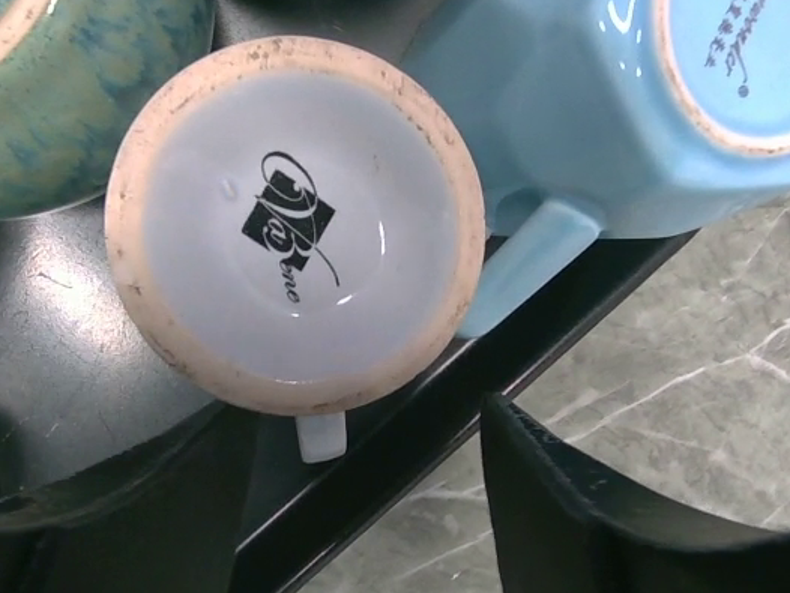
If a strip of tape covers one side edge of the picture far enough to hide the light blue mug but not the green cup, which edge is it on: left or right?
Right.
If the green cup were pushed a little toward the right edge of the frame, would it get farther from the centre?
No.
If one sentence says the light blue mug is not left of centre and another says the light blue mug is not right of centre, which sentence is wrong, the first or the second?
The second.
Which side should I shove the black tray seen at (35,331) from, right or left, so it slides out of the frame across the more distant side edge?
Left.
